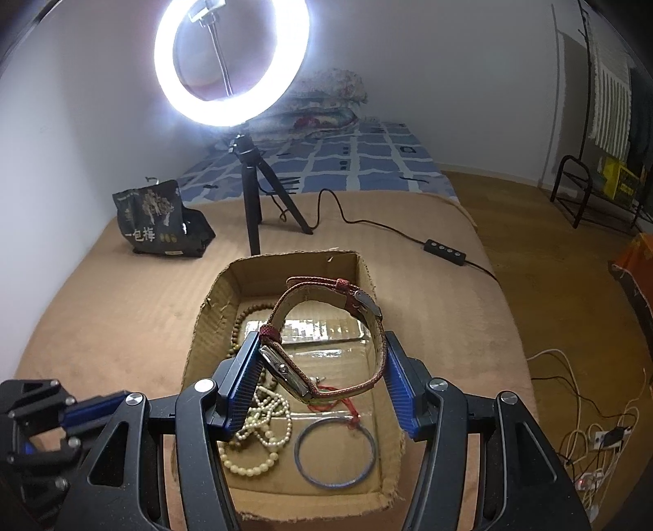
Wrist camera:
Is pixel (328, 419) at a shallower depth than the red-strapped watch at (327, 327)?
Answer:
yes
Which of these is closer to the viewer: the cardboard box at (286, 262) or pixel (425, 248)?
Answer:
the cardboard box at (286, 262)
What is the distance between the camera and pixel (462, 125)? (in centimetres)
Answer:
118.0 cm
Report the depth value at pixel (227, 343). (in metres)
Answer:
0.264 m
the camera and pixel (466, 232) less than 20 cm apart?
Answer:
no
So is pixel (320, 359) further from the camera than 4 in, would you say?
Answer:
yes
